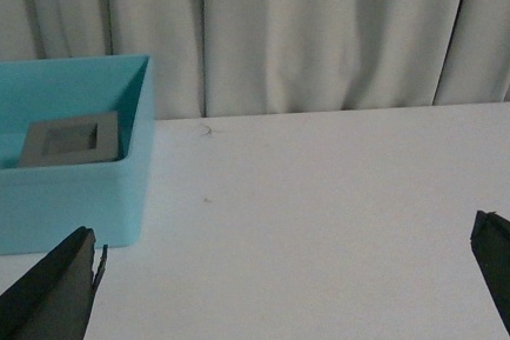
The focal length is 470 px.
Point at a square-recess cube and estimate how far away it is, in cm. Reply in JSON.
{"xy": [87, 138], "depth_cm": 46.6}
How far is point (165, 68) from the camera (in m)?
0.610
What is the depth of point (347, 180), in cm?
52.9
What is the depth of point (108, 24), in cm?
58.0
